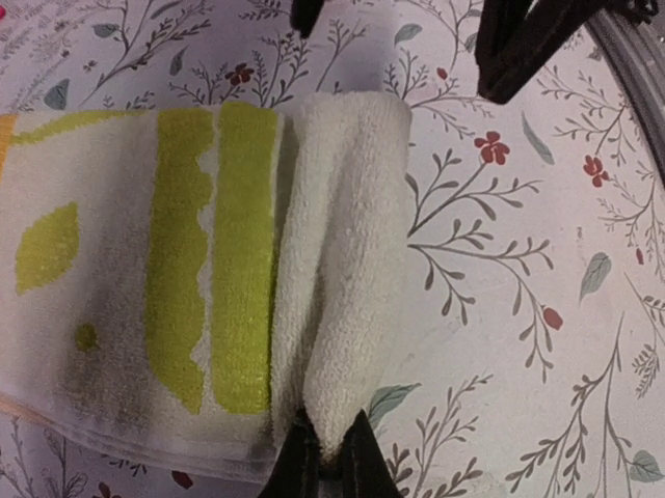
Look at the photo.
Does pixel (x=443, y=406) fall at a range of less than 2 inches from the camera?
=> No
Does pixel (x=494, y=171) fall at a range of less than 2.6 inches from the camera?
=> No
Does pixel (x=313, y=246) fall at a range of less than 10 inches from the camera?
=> Yes
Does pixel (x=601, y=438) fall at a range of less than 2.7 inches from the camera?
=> No
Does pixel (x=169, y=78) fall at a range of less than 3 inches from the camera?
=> No
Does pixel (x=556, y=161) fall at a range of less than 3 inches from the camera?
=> No
